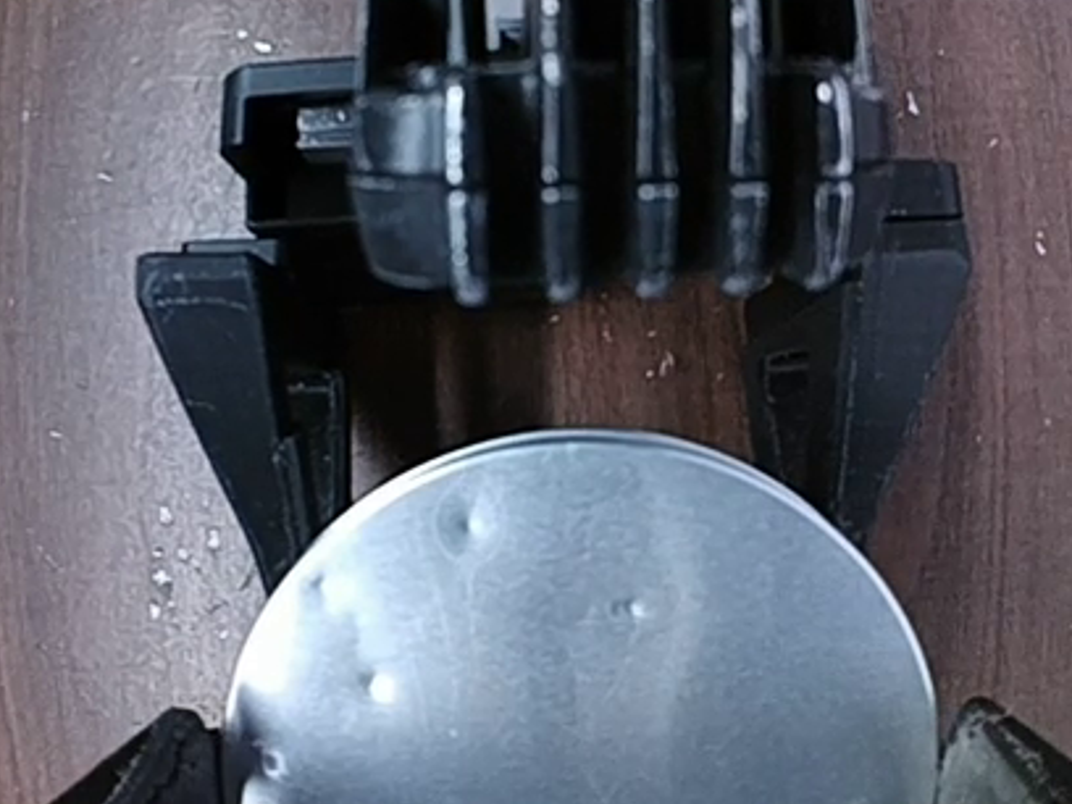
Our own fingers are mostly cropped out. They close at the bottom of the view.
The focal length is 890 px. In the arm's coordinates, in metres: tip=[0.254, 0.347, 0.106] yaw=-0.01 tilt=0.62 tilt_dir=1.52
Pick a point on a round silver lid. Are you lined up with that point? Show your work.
Round silver lid: pixel (579, 679)
Spot straight below the gripper: (579, 768)
Error right in the picture: about 0.000 m
Error up in the picture: about 0.013 m
Picture right, in the arm's axes = (cos(yaw), sin(yaw)) = (cos(-0.01), sin(-0.01)) = (1.000, -0.010)
Picture up, in the arm's axes = (-sin(yaw), cos(yaw)) = (0.010, 1.000)
Move = error right * picture right + error up * picture up = 0.000 * (1.000, -0.010) + 0.013 * (0.010, 1.000) = (0.000, 0.013) m
Target = tip + move = (0.254, 0.347) + (0.000, 0.013) = (0.254, 0.360) m
Distance to move = sqrt(0.000^2 + 0.013^2) = 0.013 m
Lined up (within 0.02 m)? 0.013 < 0.02, so yes
